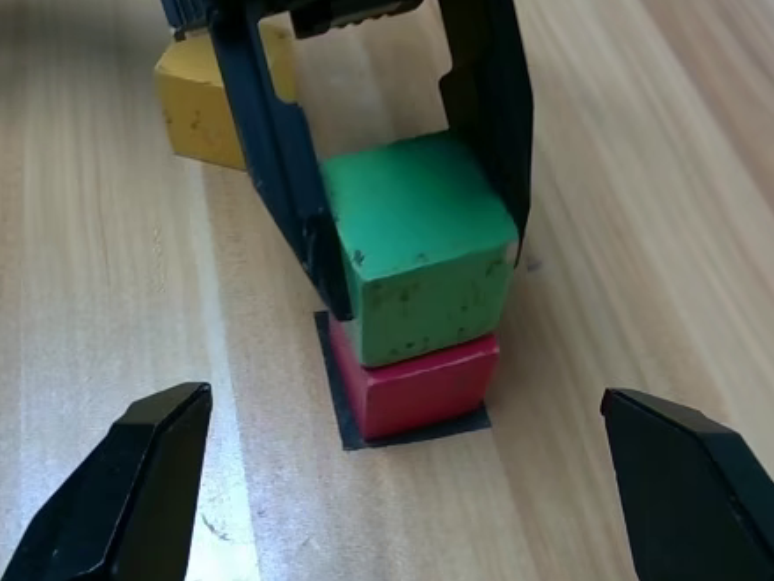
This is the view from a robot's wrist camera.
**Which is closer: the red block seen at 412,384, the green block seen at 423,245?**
the green block

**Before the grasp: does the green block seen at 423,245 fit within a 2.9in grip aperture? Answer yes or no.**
yes

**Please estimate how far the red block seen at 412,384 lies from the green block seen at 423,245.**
about 1.9in

